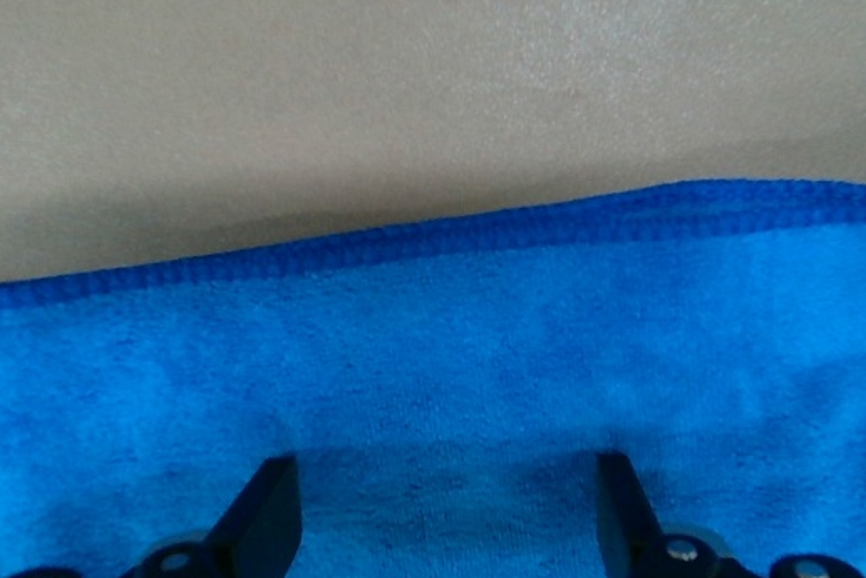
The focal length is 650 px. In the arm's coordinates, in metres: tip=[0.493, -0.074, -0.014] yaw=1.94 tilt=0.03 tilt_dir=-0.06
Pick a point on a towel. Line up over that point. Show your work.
Towel: at (620, 344)
Spot straight below the gripper: (447, 479)
Gap right in the picture ≈ 0.041 m
Gap up in the picture ≈ 0.039 m
Picture right, in the arm's axes = (cos(yaw), sin(yaw)) = (cos(1.94), sin(1.94)) = (-0.361, 0.933)
Picture up, in the arm's axes = (-sin(yaw), cos(yaw)) = (-0.933, -0.361)
Move = gap right · picture right + gap up · picture up = 0.041 · (-0.361, 0.933) + 0.039 · (-0.933, -0.361) = (-0.051, 0.024) m
Target = tip + move = (0.493, -0.074) + (-0.051, 0.024) = (0.442, -0.050) m
Distance to move = √((-0.051)² + 0.024²) = 0.056 m
Already lined up (within 0.02 m)? 0.056 ≥ 0.02, so no
